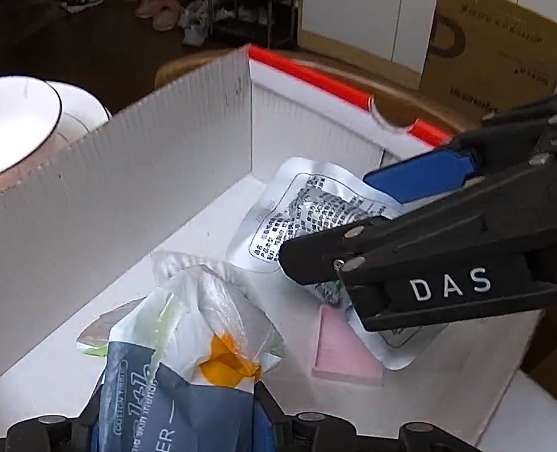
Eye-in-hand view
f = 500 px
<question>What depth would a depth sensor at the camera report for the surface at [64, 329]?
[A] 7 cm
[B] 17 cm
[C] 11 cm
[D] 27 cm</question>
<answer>D</answer>
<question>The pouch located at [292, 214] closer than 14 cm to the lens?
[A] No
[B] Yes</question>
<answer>A</answer>
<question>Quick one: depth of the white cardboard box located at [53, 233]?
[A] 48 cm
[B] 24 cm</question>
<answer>B</answer>
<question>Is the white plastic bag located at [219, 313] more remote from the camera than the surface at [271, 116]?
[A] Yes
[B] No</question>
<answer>B</answer>
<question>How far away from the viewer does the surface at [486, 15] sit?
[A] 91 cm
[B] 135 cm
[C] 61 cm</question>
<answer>B</answer>
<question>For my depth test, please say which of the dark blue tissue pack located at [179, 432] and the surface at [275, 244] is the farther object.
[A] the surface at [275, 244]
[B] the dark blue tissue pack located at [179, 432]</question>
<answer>A</answer>
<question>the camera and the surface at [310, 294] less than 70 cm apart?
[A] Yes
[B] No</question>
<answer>A</answer>
